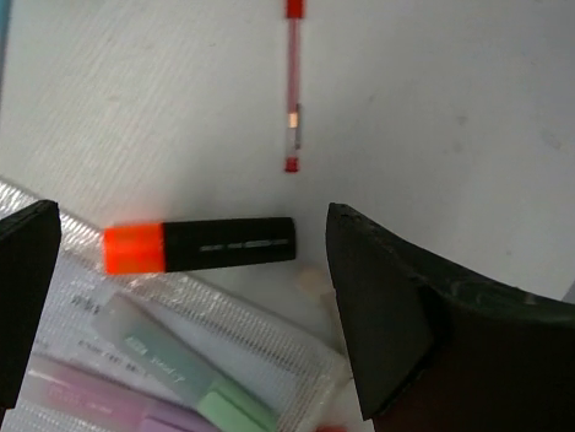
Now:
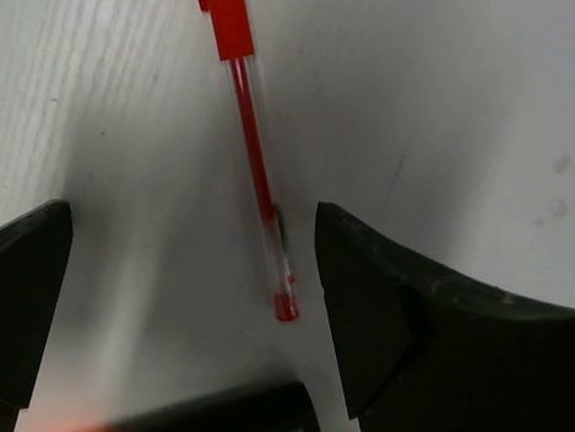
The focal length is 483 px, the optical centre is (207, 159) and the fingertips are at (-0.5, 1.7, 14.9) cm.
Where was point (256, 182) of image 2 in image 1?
[288, 90]
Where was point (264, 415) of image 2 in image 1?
[264, 227]
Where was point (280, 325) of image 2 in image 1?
[285, 174]
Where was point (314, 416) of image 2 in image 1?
[294, 238]
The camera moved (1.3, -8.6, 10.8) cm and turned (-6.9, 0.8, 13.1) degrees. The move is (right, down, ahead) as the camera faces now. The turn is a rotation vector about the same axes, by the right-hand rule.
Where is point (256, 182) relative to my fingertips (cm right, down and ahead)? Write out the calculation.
Same point in image 1: (288, 90)
Lens distortion: small
Without the rotation = (288, 90) rotated by (6.9, -0.8, -13.1) degrees = (258, 14)
Parallax in y = 14 − 182 = -168 px
Pixels from centre = 14 − 159 = -145 px
Depth = (focal length × move down − pixels from centre × move ahead) / parallax = (483 × (-8.6) − (-145) × 10.8) / (-168) = (-4153.8 − (-1566)) / (-168) = -2587.8 / (-168) = 15.4 cm
Right of the camera = (x − centre x) × depth / focal length = (256 − 207) × 15.4 / 483 = 1.6 cm
Down from the camera = (y − centre y) × depth / focal length = (182 − 159) × 15.4 / 483 = 0.7 cm
From the fingertips = (right, down, depth) − fingertips = (1.6, 0.7, 15.4) − (-0.5, 1.7, 14.9) = (2.1, -1.0, 0.5) cm
Between the fingers? maybe
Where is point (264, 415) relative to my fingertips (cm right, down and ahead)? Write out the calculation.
Same point in image 1: (264, 227)
Lens distortion: small
Without the rotation = (264, 227) rotated by (6.9, -0.8, -13.1) degrees = (264, 155)
Parallax in y = 155 − 415 = -260 px
Pixels from centre = 155 − 159 = -4 px
Depth = (focal length × move down − pixels from centre × move ahead) / parallax = (483 × (-8.6) − (-4) × 10.8) / (-260) = (-4153.8 − (-43.2)) / (-260) = -4110.6 / (-260) = 15.8 cm
Right of the camera = (x − centre x) × depth / focal length = (264 − 207) × 15.8 / 483 = 1.9 cm
Down from the camera = (y − centre y) × depth / focal length = (415 − 159) × 15.8 / 483 = 8.4 cm
From the fingertips = (right, down, depth) − fingertips = (1.9, 8.4, 15.8) − (-0.5, 1.7, 14.9) = (2.4, 6.7, 0.9) cm
Between the fingers? no
